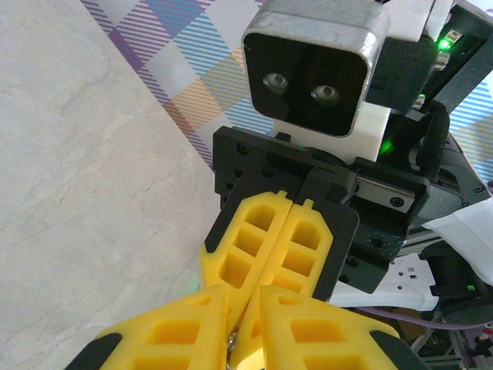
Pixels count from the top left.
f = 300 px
Robot, how far forward along the gripper's pointing direction is the small green light at pixel (445,44) from your fingertips (millimetres)? Tell me briefly.
105 millimeters more.
Based on the wrist camera, what up or down move of the end effector aligns it with the small green light at pixel (445,44) (millimetres)? Answer in a sentence.
You need 70 millimeters up.
Looking at the image, is the small green light at pixel (445,44) situated on the gripper's left or right? Answer in a sentence.
It's right for the small green light at pixel (445,44).
